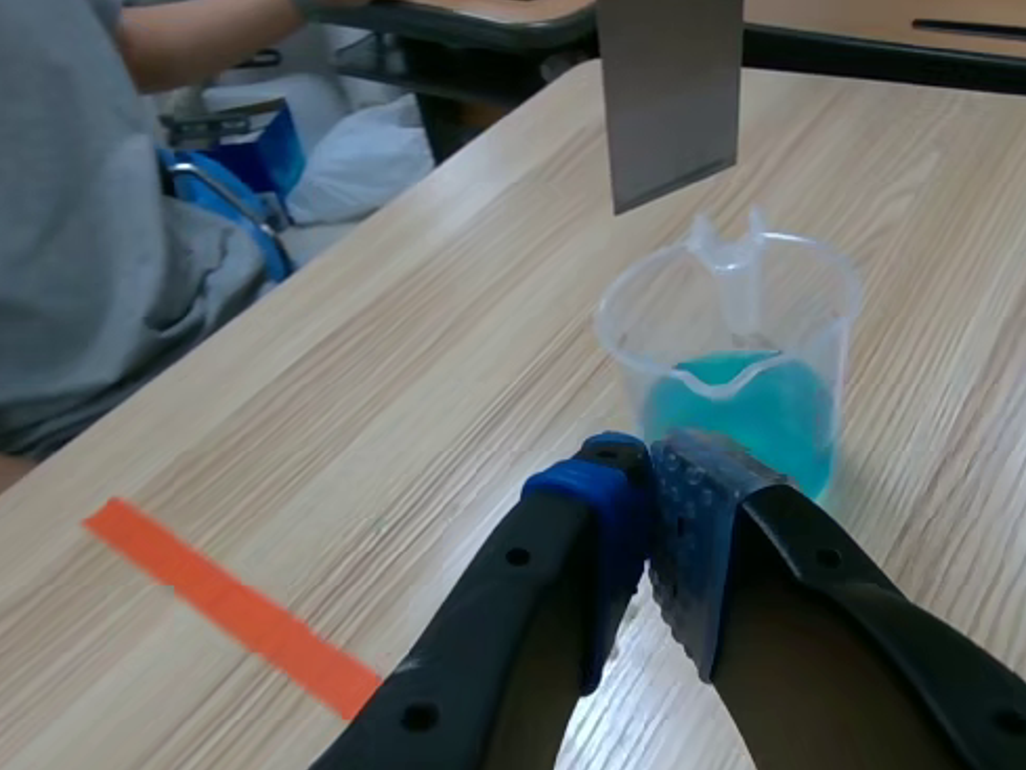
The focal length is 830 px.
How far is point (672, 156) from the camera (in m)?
0.237
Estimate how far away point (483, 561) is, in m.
0.083
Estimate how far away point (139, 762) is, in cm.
30.2
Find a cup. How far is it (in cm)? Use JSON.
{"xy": [729, 334], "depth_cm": 35.7}
